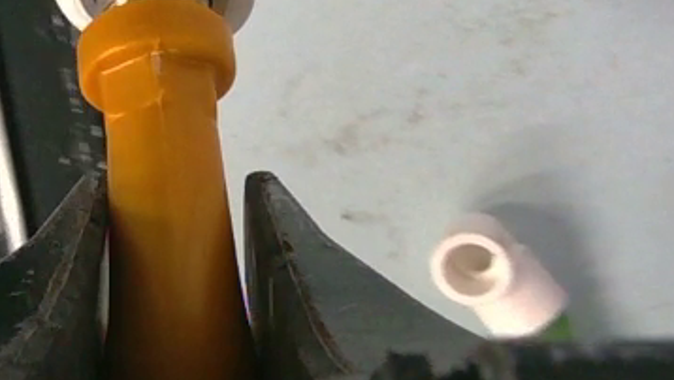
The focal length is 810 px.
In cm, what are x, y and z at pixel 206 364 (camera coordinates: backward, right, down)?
(-10.9, -1.8, 2.3)

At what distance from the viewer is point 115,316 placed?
113mm

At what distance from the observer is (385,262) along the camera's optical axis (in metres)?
0.42

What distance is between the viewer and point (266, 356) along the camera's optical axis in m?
0.10

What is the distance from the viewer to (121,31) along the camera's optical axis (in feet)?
0.42

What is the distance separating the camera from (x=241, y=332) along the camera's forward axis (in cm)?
11.7

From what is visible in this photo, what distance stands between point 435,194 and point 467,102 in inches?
1.92

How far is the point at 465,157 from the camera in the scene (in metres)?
0.42

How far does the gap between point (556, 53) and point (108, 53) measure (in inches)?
13.16

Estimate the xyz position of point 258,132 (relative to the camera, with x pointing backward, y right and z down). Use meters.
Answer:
(-0.408, -0.040, -0.029)

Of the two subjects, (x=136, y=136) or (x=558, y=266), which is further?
(x=558, y=266)

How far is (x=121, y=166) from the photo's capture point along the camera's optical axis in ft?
0.40

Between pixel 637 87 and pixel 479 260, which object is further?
pixel 637 87

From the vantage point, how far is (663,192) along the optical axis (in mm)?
432

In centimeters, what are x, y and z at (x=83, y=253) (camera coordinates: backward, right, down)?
(-10.1, -3.2, 0.8)

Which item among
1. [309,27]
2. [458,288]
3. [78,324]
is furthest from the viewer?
[309,27]

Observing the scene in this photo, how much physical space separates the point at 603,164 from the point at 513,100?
53mm

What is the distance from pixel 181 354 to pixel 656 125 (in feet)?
1.22

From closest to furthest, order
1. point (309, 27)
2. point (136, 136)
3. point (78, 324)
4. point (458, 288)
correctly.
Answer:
point (78, 324), point (136, 136), point (458, 288), point (309, 27)

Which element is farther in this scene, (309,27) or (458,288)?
(309,27)

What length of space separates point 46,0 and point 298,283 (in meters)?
0.35

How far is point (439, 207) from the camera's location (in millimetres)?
419
